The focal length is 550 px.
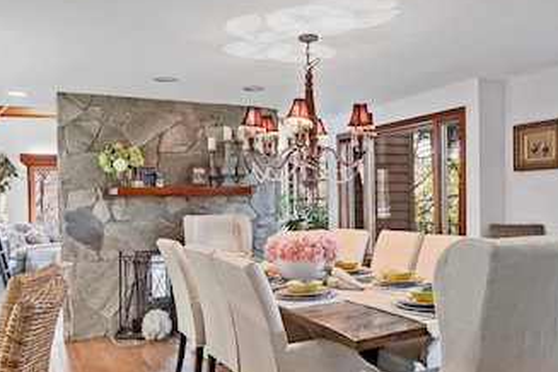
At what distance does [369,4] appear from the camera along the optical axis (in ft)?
9.30

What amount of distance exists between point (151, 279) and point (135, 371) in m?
1.36

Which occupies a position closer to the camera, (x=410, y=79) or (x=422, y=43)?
(x=422, y=43)

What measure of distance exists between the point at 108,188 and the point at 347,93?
246cm

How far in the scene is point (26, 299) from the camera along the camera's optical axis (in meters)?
1.53

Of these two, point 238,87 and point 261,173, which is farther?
point 261,173

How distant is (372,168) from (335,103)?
2.89ft

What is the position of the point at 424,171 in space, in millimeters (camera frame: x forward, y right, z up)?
(5514, 1490, 146)

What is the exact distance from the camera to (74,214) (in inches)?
207

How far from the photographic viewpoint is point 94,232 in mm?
5310

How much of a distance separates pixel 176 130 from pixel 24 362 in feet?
14.0

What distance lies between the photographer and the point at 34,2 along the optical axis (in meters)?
2.87

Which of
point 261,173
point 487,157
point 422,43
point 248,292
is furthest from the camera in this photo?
point 261,173

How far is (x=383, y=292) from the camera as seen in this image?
9.35 ft

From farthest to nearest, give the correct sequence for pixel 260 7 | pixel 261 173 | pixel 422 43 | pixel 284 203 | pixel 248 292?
pixel 284 203 → pixel 261 173 → pixel 422 43 → pixel 260 7 → pixel 248 292

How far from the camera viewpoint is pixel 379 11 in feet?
9.62

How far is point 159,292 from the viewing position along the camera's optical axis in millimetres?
5387

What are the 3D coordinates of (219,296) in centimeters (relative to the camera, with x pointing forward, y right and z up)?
(276, -30, -56)

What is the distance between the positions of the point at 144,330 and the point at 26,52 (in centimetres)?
257

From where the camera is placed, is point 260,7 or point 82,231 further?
point 82,231

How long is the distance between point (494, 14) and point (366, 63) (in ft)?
4.08

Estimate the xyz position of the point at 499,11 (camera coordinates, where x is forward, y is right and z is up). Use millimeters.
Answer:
(2937, 1200, 949)

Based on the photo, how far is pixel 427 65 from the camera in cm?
419
